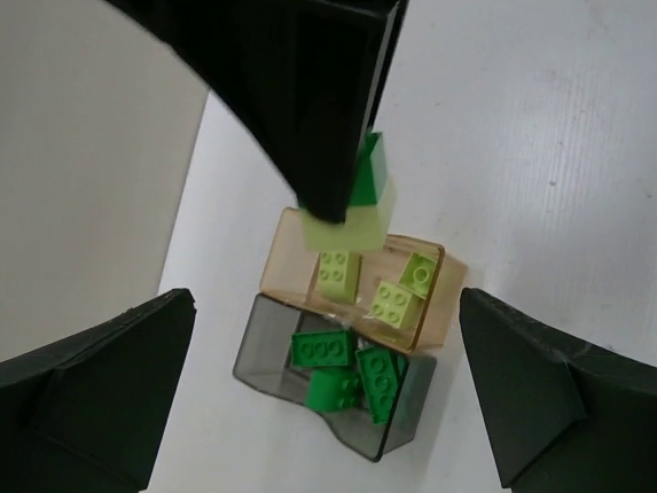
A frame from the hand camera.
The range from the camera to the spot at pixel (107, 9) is 502 mm.
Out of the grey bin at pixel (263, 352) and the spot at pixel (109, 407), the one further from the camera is the grey bin at pixel (263, 352).
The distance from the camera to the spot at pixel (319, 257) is 451 mm.
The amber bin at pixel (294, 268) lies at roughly 467 mm from the camera.
